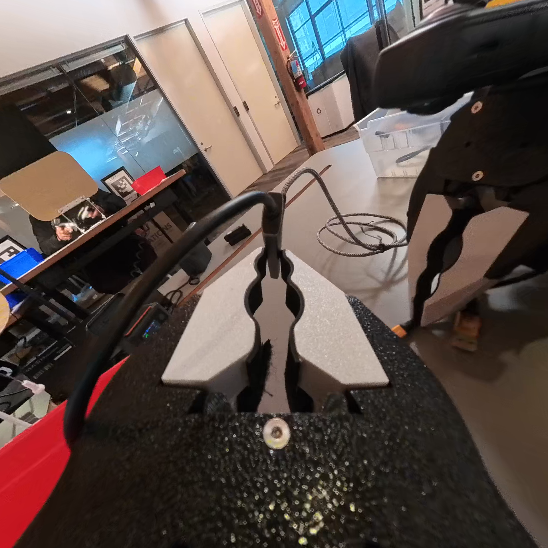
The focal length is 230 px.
Tell me the distance between the camera and the hub seen at (273, 237).
The depth is 0.11 metres.
Tell me the distance between the camera and the thick black lead seen at (142, 284).
Roughly 0.06 metres.
camera to the small black block seen at (236, 234) distance pls
It's about 0.53 metres away.
Let me know the depth of the table seen at (356, 189).
Maybe 0.44 metres.
Say whether point (387, 256) sits closer to the lens than point (300, 27) does. True or false?
True.
